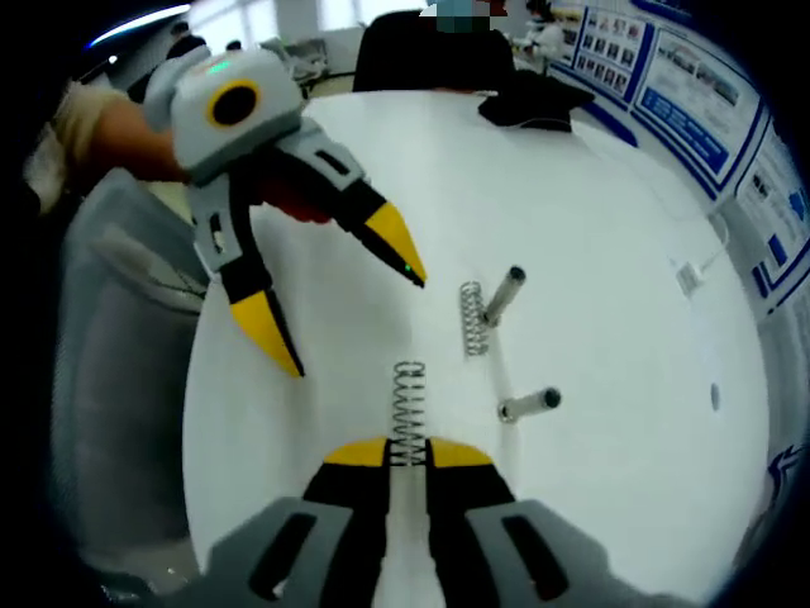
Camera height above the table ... 0.173 m
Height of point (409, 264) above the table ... 0.059 m
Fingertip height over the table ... 0.034 m
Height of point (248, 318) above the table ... 0.066 m
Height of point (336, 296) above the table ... 0.000 m
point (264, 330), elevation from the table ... 0.062 m
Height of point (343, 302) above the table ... 0.000 m
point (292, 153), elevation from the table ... 0.101 m
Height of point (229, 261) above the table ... 0.080 m
